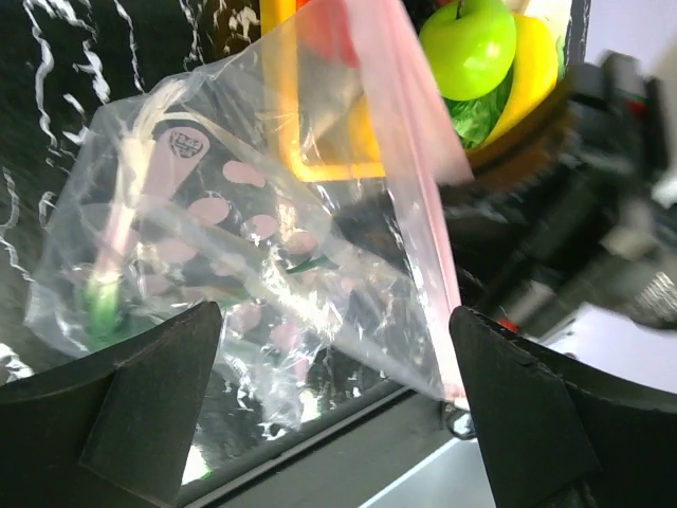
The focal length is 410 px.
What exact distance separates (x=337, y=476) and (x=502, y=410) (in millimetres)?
454

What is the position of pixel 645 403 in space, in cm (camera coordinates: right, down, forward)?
(4.6, 2.2, 6.2)

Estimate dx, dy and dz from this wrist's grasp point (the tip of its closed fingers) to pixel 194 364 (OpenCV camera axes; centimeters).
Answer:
(-4.1, 1.2, -2.8)

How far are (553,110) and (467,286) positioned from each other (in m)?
0.080

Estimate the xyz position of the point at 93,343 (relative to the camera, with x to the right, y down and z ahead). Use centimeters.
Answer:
(-17.9, 6.2, 29.6)

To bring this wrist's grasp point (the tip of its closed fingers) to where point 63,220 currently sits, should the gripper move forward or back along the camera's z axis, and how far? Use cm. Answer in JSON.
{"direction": "forward", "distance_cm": 12.3}

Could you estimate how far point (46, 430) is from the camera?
0.200 feet

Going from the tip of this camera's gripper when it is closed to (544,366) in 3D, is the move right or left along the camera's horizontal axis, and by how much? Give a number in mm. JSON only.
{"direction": "right", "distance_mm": 45}

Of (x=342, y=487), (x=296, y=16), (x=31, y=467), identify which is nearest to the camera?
(x=31, y=467)

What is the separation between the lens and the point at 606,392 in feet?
0.233

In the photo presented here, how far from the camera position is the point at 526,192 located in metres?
0.133

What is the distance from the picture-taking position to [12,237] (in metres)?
0.258

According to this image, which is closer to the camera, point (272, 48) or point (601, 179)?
point (601, 179)

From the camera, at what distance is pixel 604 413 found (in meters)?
0.062

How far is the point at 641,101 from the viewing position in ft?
0.426

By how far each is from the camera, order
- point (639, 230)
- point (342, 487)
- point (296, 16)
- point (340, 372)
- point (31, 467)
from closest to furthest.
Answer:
point (31, 467) → point (639, 230) → point (296, 16) → point (340, 372) → point (342, 487)

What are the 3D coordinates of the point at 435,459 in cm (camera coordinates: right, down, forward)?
(14.3, 30.3, 61.5)

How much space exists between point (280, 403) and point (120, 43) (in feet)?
1.094

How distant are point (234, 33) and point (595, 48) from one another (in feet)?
2.011

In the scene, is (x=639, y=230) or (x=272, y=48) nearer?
(x=639, y=230)

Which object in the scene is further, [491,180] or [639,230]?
[491,180]

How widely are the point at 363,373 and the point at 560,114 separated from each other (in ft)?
1.308

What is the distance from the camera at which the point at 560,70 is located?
35.5 centimetres

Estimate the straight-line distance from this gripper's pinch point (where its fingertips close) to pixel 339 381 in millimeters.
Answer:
336

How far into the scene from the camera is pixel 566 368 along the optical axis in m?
0.086

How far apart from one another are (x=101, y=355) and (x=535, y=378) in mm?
94

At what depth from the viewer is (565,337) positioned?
826 mm
